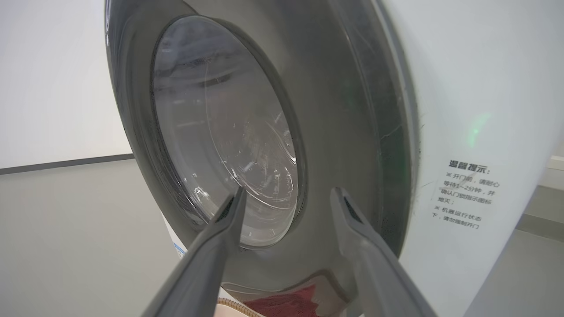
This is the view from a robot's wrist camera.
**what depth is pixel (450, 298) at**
Its depth is about 16.6 cm.

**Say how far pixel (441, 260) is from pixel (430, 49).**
15.1 cm

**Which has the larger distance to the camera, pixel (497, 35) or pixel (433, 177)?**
It would be pixel (433, 177).

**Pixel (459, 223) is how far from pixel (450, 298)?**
Somewhere around 7.3 cm.

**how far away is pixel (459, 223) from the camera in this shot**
Its depth is about 14.5 cm.

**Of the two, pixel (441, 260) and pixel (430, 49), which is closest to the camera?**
pixel (430, 49)

